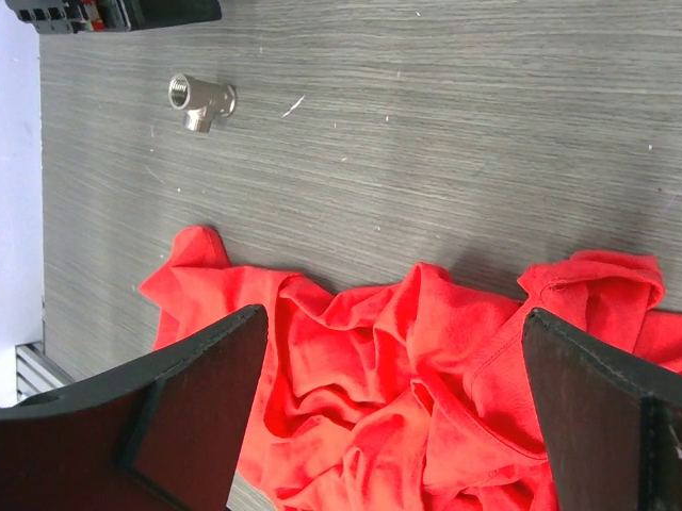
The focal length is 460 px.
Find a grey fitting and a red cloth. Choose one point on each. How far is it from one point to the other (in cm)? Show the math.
Grey fitting: at (204, 98), depth ≈ 34.5 cm
Red cloth: at (394, 423), depth ≈ 28.1 cm
Difference across the image ≈ 26.5 cm
Depth difference = 34.5 - 28.1 = 6.4 cm
Distance = sqrt(difference across the image^2 + depth difference^2) = sqrt(26.5^2 + 6.4^2) = 27.3 cm
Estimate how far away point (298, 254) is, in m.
0.349
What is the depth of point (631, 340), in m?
0.211
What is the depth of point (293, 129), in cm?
33.7
